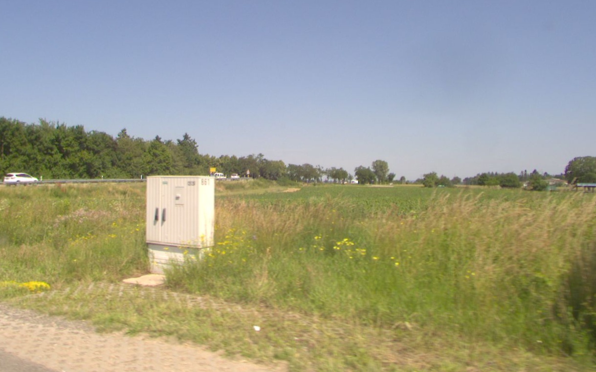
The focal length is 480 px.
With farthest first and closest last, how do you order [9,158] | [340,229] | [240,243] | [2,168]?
[9,158] > [2,168] > [340,229] > [240,243]

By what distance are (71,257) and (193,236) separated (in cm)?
211

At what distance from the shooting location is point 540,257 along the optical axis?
225 inches

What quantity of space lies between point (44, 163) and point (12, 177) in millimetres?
20520

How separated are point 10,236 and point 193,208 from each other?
6.04m

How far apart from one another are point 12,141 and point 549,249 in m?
82.2

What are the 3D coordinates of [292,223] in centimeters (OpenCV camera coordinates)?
(-12, 60, 803)

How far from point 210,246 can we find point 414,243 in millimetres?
3160

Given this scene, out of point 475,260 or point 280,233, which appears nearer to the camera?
point 475,260

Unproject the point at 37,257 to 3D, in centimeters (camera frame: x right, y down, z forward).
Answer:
(-439, 116, 771)

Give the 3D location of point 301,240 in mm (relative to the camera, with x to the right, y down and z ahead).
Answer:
(42, 888, 8154)

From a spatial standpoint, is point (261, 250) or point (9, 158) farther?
point (9, 158)

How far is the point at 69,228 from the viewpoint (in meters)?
11.4

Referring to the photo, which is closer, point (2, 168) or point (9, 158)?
point (2, 168)

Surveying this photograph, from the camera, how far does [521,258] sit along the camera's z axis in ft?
17.8

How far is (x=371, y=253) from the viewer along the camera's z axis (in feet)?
25.2

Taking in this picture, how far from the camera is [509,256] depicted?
629 centimetres

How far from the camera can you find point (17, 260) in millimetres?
8055

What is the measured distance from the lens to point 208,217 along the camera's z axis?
7.47 m

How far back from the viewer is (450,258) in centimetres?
661

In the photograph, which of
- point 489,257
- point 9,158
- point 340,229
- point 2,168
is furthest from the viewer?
point 9,158

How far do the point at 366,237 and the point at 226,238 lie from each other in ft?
8.13

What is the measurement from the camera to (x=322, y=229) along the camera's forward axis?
8064mm
